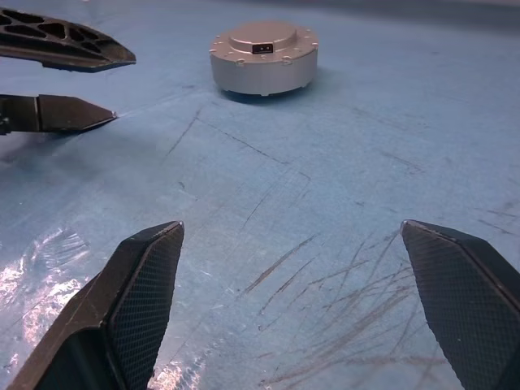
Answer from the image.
Estimate how far from the lens the blue table seen at (391, 203) is.
a. 16.4 inches
b. 24.9 inches
c. 7.1 inches
d. 10.8 inches
c. 7.1 inches
Does the motor housing seen at (264, 58) have a width larger than 7 inches?
a. Yes
b. No
b. No
Give the depth of the motor housing seen at (264, 58) relative to the camera.
a. 3.5 inches
b. 9.9 inches
c. 5.8 inches
b. 9.9 inches
